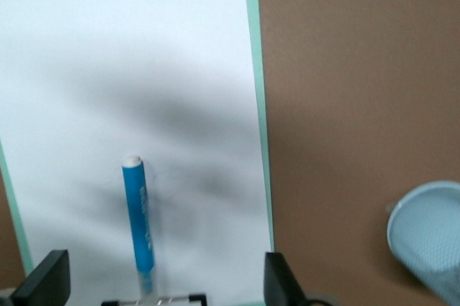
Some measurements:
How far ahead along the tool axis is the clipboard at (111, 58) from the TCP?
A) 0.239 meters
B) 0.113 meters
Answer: B)
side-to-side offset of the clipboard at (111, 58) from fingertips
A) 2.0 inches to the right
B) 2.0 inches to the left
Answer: B)
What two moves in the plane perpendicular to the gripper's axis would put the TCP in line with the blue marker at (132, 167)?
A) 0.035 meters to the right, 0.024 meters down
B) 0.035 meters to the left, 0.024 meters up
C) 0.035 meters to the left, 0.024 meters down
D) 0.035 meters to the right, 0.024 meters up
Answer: B)
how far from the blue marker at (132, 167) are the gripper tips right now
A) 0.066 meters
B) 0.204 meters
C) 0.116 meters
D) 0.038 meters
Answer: C)
